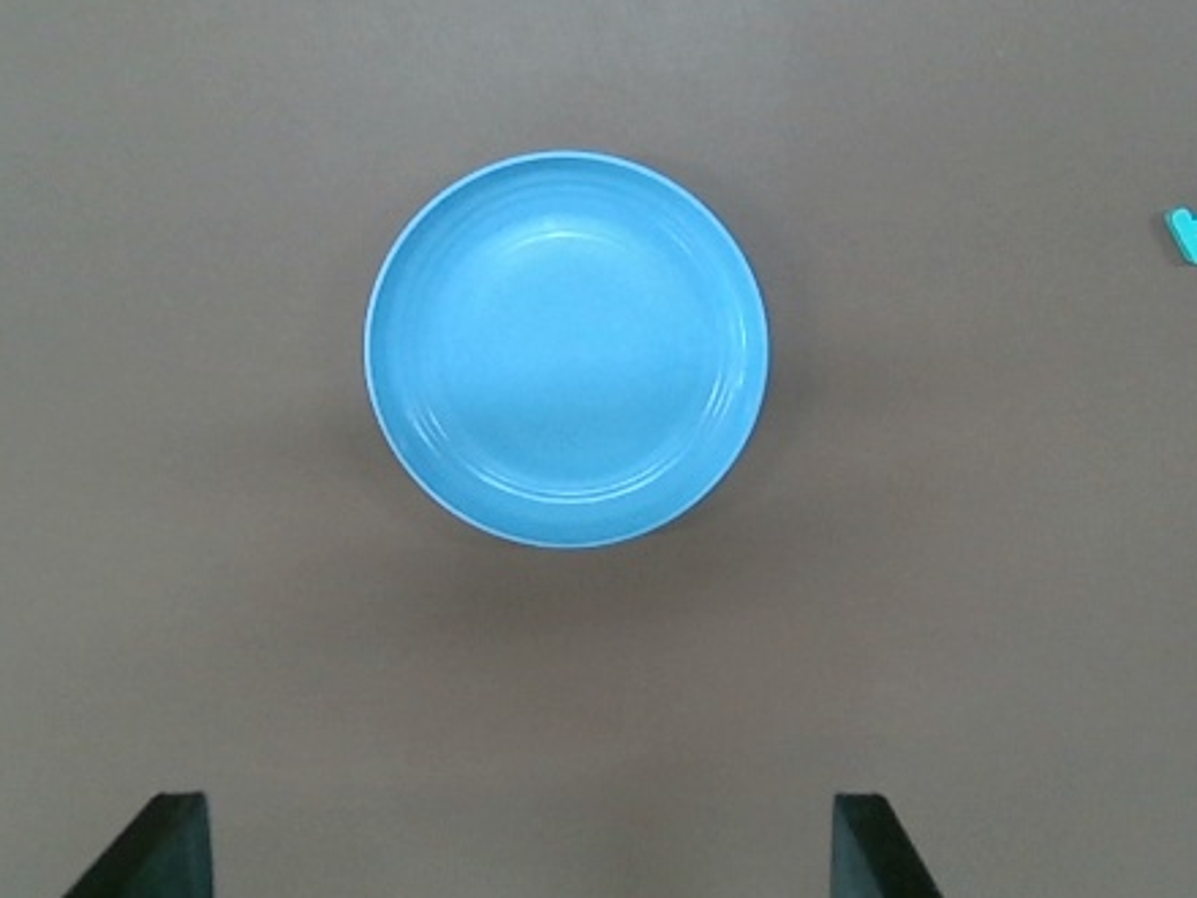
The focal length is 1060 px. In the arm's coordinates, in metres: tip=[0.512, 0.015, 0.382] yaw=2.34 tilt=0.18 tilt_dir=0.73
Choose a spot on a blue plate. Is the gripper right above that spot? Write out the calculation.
Blue plate: pixel (567, 336)
Spot straight below the gripper: (574, 340)
Gap right in the picture ≈ -0.004 m
Gap up in the picture ≈ 0.003 m
Picture right, in the arm's axes = (cos(yaw), sin(yaw)) = (cos(2.34), sin(2.34)) = (-0.696, 0.718)
Picture up, in the arm's axes = (-sin(yaw), cos(yaw)) = (-0.718, -0.696)
Move = gap right · picture right + gap up · picture up = -0.004 · (-0.696, 0.718) + 0.003 · (-0.718, -0.696) = (0.001, -0.005) m
Target = tip + move = (0.512, 0.015) + (0.001, -0.005) = (0.513, 0.010) m
Distance to move = √(0.001² + (-0.005)²) = 0.005 m
Lined up (within 0.02 m)? 0.005 < 0.02, so yes
